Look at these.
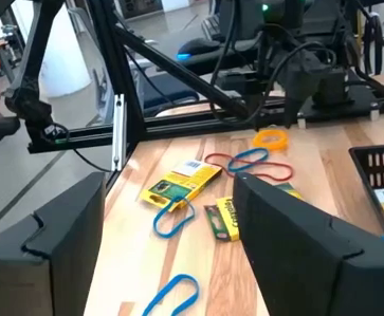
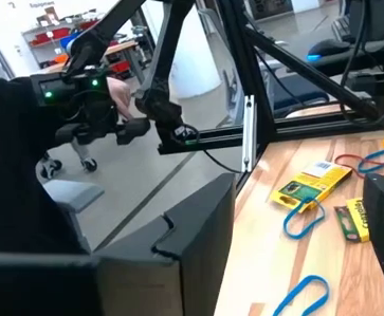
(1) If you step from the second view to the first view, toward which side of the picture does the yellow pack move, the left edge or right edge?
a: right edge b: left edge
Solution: b: left edge
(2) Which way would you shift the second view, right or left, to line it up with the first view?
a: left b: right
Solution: a: left
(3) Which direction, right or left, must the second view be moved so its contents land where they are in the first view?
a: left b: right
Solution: a: left
